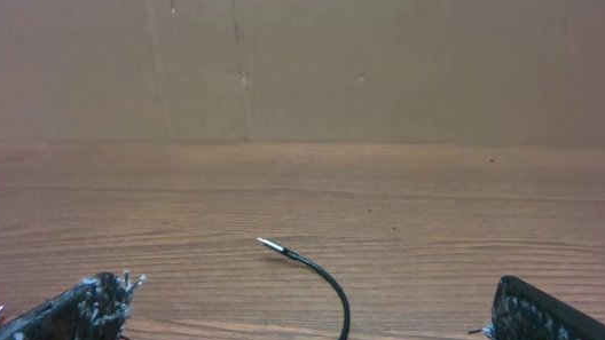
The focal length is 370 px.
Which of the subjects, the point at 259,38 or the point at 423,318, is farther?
the point at 259,38

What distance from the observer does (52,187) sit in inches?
21.30

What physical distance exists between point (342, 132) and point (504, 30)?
0.287 metres

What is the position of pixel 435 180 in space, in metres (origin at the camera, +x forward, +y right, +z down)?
(0.507, 0.184, 0.014)

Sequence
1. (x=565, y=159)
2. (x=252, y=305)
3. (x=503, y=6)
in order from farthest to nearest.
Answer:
(x=565, y=159), (x=503, y=6), (x=252, y=305)

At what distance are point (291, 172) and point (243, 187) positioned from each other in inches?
2.95

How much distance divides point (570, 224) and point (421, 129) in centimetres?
26.0

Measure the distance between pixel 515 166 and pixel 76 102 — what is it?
0.730m

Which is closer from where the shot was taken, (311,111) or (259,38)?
(259,38)

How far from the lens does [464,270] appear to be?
35.5 centimetres

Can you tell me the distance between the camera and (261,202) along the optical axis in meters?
0.480

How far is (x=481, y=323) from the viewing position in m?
0.301

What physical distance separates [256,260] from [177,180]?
8.68 inches

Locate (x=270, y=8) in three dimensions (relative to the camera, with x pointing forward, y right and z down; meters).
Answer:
(0.551, -0.047, -0.243)

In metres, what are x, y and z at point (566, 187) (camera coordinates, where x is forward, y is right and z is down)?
(0.476, 0.348, 0.023)

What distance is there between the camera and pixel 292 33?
0.564m

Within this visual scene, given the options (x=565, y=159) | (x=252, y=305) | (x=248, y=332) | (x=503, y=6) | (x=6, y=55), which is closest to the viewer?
(x=248, y=332)

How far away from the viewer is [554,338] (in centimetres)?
7.3

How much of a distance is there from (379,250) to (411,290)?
0.197ft

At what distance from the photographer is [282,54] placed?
0.580 m

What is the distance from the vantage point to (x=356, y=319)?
1.024 feet

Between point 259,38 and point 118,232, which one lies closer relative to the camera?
point 118,232

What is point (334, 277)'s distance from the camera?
14.02 inches
